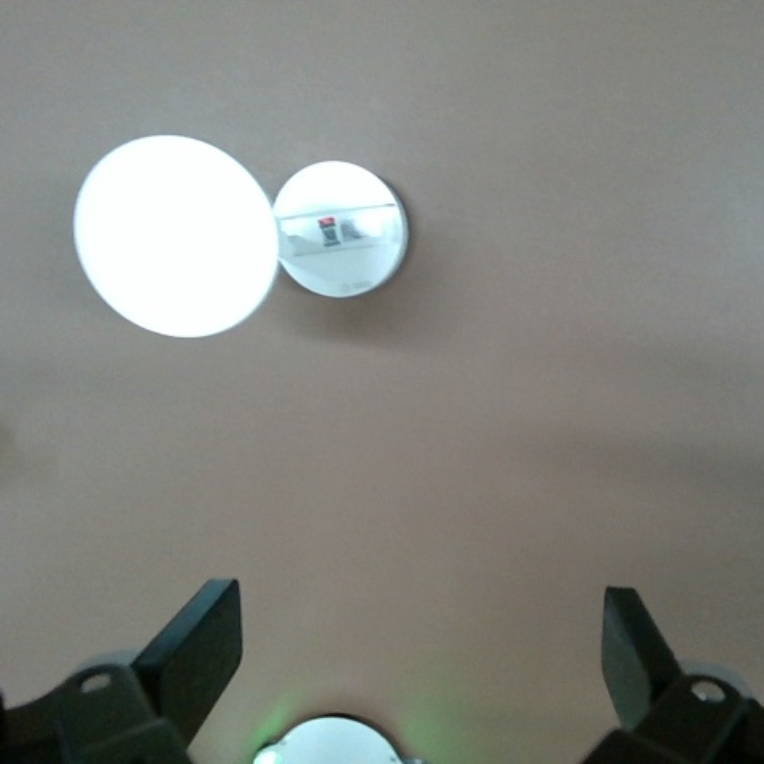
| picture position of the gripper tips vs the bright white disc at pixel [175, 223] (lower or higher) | Lower. |
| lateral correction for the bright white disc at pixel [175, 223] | Left. |
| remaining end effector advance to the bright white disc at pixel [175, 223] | 210 millimetres. |
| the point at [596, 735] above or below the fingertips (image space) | Below. |
